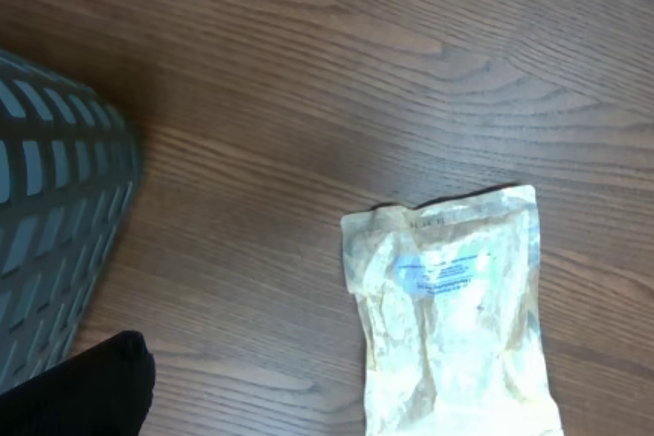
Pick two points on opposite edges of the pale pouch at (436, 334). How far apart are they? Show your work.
Physical size ≈ 13.6 cm
Opposite edges: (367, 343), (539, 323)
Size in pixels = sqrt((539 - 367)^2 + (343 - 323)^2) = 173 px
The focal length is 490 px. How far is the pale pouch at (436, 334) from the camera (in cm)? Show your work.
Distance from the camera = focal length * physical size / size in pixels = 490 * 13.6 / 173 = 38.5 cm
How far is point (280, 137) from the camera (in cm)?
36.5
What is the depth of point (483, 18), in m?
0.37
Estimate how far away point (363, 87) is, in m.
0.36
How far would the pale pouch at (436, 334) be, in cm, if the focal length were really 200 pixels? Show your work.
Distance from the camera = focal length * physical size / size in pixels = 200 * 13.6 / 173 = 15.7 cm
